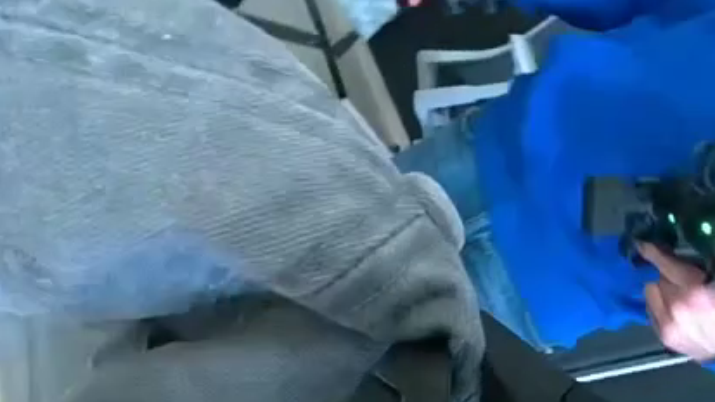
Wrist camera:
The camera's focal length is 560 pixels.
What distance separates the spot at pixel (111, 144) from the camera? Somewhere near 0.114 metres.
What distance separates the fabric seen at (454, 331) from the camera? Somewhere near 0.088 metres.
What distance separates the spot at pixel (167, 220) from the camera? Somewhere near 0.110 metres.
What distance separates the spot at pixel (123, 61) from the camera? Somewhere near 0.116 metres.
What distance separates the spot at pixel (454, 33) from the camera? Somewhere near 2.204 metres.
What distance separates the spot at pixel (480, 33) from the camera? Somewhere near 2.113 metres.
